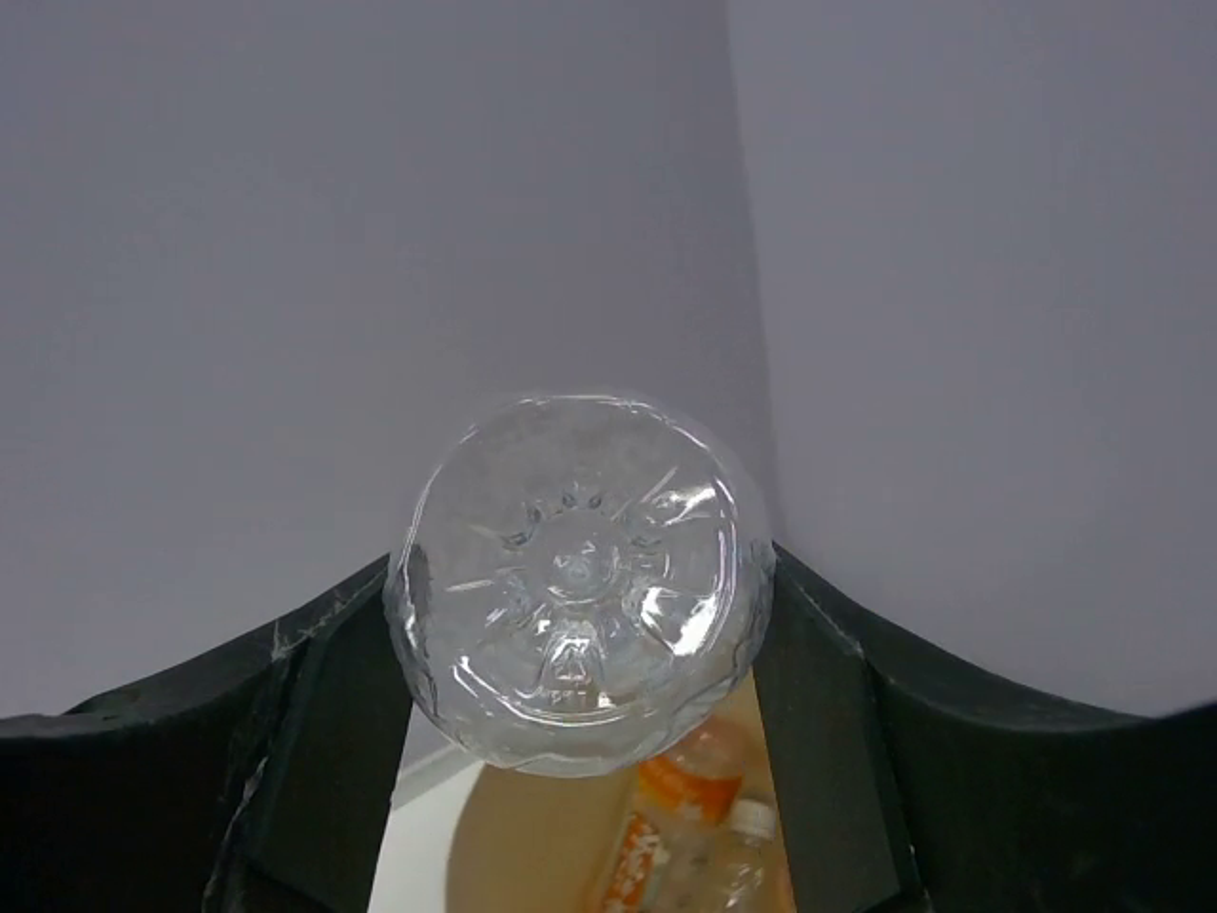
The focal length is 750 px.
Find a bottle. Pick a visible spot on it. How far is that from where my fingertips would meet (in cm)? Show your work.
Where the fingertips would meet: pixel (585, 559), depth ≈ 14.9 cm
Bottle: pixel (687, 788), depth ≈ 42.9 cm
Forward = object depth − fingertip depth = 42.9 − 14.9 = 28.0 cm
Right of the fingertips ≈ 4.8 cm
Down from the fingertips ≈ 16.8 cm
Distance = √(forward² + right² + down²) = √(28.0² + 4.8² + 16.8²) = 33.0 cm
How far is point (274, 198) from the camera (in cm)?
42.7
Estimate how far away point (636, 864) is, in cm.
45.5
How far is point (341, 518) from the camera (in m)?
0.547
